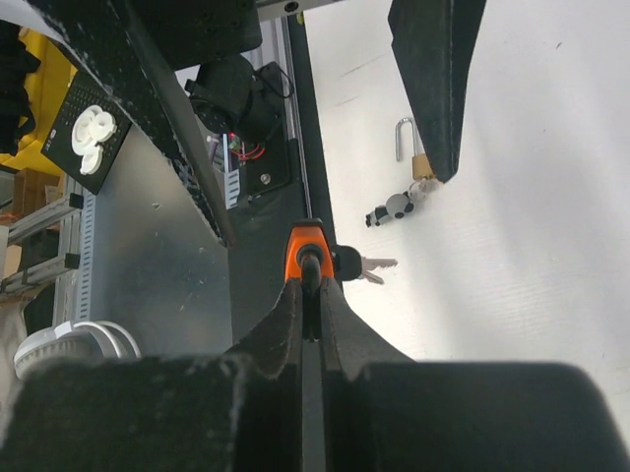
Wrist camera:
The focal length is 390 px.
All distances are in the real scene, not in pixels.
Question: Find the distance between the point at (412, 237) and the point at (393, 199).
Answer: Around 4.6 cm

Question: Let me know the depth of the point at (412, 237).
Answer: Around 41.1 cm

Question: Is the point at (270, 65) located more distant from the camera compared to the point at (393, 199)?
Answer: Yep

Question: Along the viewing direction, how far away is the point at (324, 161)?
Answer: Around 49.1 cm

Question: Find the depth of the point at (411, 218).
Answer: Around 41.6 cm

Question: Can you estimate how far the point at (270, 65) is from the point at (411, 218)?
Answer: Around 31.6 cm

